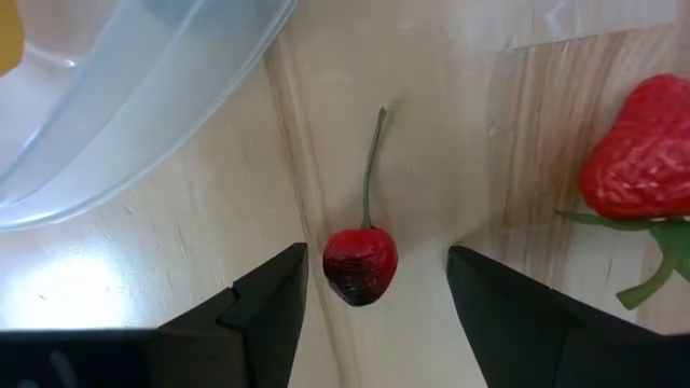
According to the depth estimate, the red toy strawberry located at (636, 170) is 72 millimeters from the camera.
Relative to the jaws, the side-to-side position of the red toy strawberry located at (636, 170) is 50 millimeters right.
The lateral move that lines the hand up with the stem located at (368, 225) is 4 millimeters left.
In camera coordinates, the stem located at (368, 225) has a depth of 107 millimeters.
